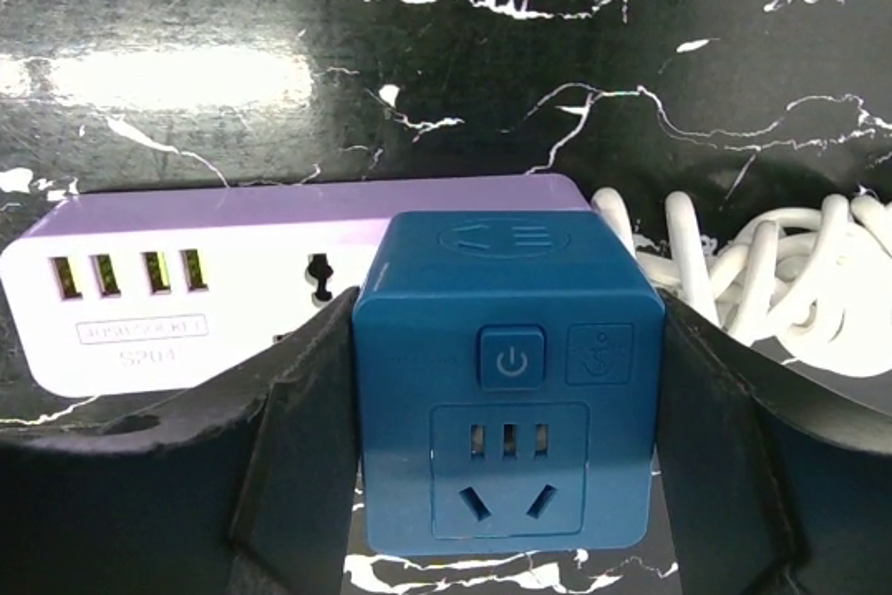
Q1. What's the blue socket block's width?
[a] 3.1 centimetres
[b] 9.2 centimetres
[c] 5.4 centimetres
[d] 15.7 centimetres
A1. [c]

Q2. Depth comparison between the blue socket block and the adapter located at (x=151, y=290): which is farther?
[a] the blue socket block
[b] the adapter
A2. [b]

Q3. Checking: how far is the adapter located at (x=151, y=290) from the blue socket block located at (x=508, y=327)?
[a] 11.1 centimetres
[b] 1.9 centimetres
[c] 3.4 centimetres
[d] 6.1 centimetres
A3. [a]

